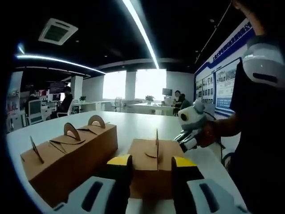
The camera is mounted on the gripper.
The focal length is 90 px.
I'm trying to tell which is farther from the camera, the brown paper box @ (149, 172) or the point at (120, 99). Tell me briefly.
The more distant is the point at (120, 99).
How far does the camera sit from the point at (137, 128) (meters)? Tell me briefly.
The point at (137, 128) sits about 0.527 m away.
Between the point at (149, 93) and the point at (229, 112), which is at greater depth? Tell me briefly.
The point at (149, 93) sits farther back.
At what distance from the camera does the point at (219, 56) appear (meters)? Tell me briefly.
1.620 m from the camera.
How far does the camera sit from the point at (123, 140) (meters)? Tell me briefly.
0.358 m or so.
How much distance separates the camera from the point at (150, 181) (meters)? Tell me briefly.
It's 0.104 m away.
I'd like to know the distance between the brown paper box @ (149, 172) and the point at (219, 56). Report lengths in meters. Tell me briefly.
2.931 m
